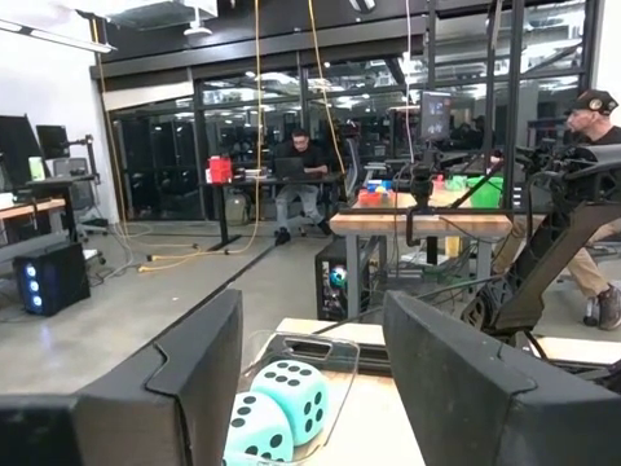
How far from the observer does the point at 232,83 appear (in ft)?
16.174

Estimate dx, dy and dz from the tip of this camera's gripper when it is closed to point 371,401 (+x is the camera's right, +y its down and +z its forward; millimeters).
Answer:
(90, 235, 527)

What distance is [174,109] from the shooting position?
5.165 meters

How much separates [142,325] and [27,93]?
3.028 m

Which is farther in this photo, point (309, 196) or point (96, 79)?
point (96, 79)

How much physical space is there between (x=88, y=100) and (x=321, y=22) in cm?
298.1

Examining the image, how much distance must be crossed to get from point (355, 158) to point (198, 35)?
2.379 meters

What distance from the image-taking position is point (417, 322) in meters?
0.087

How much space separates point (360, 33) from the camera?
4435 mm

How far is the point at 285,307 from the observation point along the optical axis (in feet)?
10.197

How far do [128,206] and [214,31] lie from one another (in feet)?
8.295

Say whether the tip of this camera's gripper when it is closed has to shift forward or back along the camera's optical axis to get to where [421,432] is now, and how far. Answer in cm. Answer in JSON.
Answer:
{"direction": "back", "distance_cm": 2.3}

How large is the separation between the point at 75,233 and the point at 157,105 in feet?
7.268

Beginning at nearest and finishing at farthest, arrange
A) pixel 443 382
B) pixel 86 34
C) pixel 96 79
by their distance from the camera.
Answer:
pixel 443 382 → pixel 86 34 → pixel 96 79

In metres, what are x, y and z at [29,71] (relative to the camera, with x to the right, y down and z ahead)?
(-2.982, -1.711, 4.212)

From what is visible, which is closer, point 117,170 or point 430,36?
point 430,36

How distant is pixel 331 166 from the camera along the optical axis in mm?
4716

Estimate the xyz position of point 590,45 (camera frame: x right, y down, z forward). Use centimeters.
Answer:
(261.1, -174.8, 410.1)

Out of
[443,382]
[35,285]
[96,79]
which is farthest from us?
[96,79]

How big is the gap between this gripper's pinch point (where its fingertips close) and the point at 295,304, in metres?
3.088

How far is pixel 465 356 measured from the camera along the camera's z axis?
0.233 ft

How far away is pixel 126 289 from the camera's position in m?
3.731

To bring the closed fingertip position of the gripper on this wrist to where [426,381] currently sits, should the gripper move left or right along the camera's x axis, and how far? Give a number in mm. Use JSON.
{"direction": "right", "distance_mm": 21}

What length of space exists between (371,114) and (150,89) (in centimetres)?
277.8

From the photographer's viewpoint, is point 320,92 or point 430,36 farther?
point 320,92

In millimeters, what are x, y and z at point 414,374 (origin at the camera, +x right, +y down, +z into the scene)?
(22, 30, 89)

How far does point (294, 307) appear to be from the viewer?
310.0 centimetres
